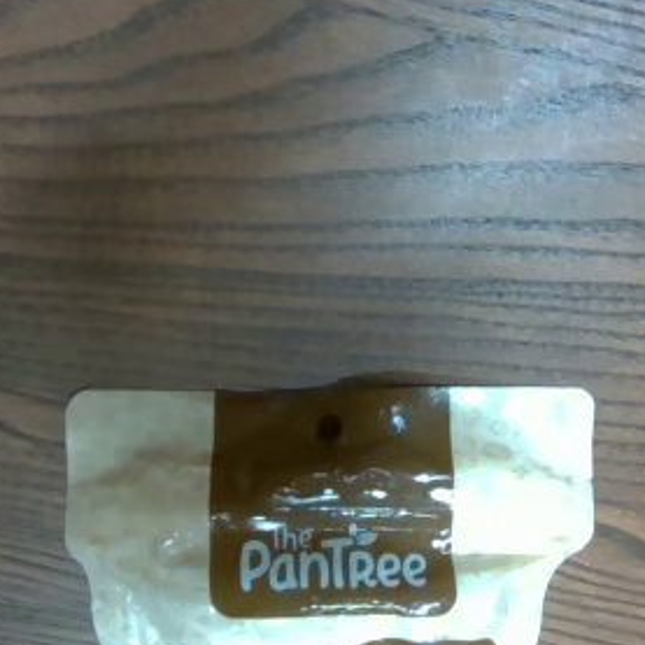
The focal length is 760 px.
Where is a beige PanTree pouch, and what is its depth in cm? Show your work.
Position in the image: (324, 532)
Edge pixels: (94, 596), (543, 596)
Apparent size = 543 - 94 = 449 px
Real size ≈ 13.6 cm
Depth = focal length · real size / apparent size = 760 · 13.6 / 449 = 23.0 cm
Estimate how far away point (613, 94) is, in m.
0.201
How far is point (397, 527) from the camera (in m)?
0.215
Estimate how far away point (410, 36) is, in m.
0.197
